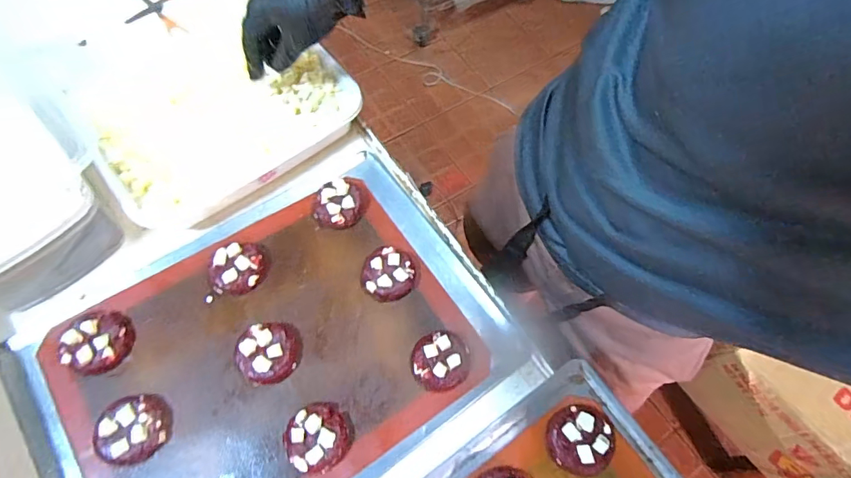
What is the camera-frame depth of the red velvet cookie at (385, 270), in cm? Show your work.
Opposite edges: (360, 275), (417, 275)
Physical size parallel to the image plane ≈ 6.5 cm
Size in the image = 417 − 360 = 57 px
Focal length ≈ 460 px
Distance from the camera = focal length × physical size ÷ size in the image = 460 × 6.5 ÷ 57 = 52.5 cm
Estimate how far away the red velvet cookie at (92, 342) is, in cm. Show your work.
Opposite edges: (57, 342), (135, 342)
Physical size parallel to the image plane ≈ 7.9 cm
Size in the image = 135 − 57 = 78 px
Distance from the camera = focal length × physical size ÷ size in the image = 460 × 7.9 ÷ 78 = 46.6 cm
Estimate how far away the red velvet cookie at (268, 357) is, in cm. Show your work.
Opposite edges: (234, 353), (301, 353)
Physical size parallel to the image plane ≈ 7.0 cm
Size in the image = 301 − 234 = 67 px
Distance from the camera = focal length × physical size ÷ size in the image = 460 × 7.0 ÷ 67 = 48.1 cm
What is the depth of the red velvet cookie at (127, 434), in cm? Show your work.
Opposite edges: (93, 430), (172, 430)
Physical size parallel to the image plane ≈ 7.6 cm
Size in the image = 172 − 93 = 79 px
Distance from the camera = focal length × physical size ÷ size in the image = 460 × 7.6 ÷ 79 = 44.3 cm
